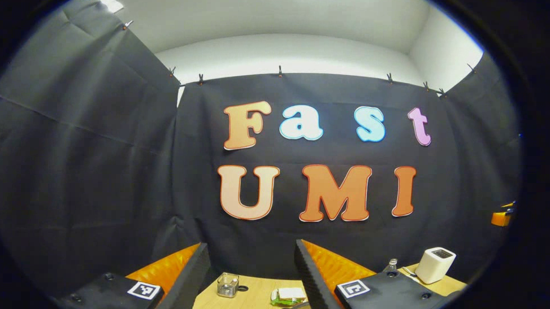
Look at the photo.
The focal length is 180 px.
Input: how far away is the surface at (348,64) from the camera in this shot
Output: It's 144.3 cm away.
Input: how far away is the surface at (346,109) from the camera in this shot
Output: It's 95.2 cm away.
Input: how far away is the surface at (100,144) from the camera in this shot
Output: It's 42.1 cm away.
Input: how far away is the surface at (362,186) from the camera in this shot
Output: It's 82.0 cm away.
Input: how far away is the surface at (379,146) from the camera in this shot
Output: It's 87.0 cm away.
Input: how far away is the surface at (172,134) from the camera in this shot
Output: It's 98.9 cm away.
